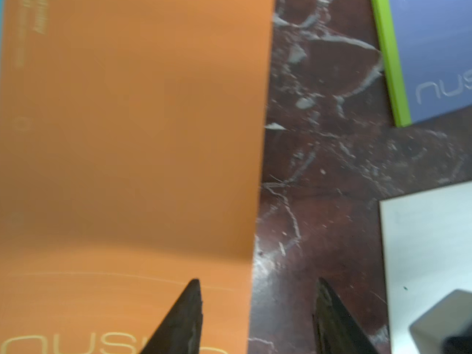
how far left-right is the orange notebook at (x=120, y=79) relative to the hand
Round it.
7 centimeters to the left, more or less.
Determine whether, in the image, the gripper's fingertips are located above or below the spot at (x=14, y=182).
The gripper's fingertips appear below the spot at (x=14, y=182) in the image.
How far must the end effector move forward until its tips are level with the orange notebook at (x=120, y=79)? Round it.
About 7 centimeters along the axis.
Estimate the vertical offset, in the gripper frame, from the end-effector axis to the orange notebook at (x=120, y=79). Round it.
It's 6 centimeters up.
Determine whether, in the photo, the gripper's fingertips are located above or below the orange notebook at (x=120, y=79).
The gripper's fingertips appear below the orange notebook at (x=120, y=79) in the photo.
